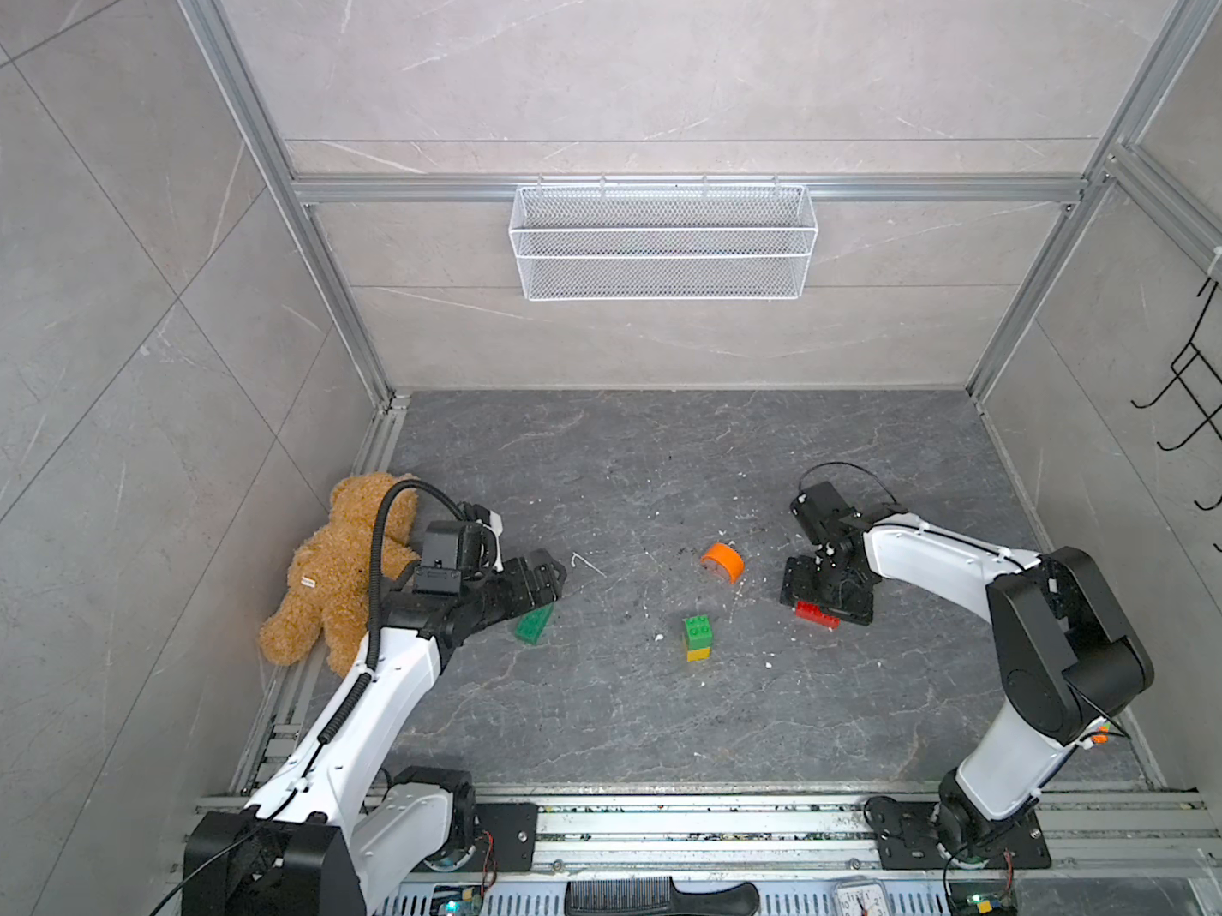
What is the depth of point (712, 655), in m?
0.898
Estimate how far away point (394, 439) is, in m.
1.173
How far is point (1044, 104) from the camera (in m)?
0.861
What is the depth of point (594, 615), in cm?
93.7
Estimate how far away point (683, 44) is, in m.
0.796
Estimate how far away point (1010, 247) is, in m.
1.045
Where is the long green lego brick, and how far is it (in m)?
(530, 626), 0.908 m
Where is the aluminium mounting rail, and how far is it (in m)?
(1130, 834), 0.766 m
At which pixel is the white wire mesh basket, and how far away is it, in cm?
(566, 253), 95.5 cm
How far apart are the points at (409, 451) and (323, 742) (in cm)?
73.9
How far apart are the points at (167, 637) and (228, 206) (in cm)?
54.9
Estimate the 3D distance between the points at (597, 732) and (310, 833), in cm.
47.6
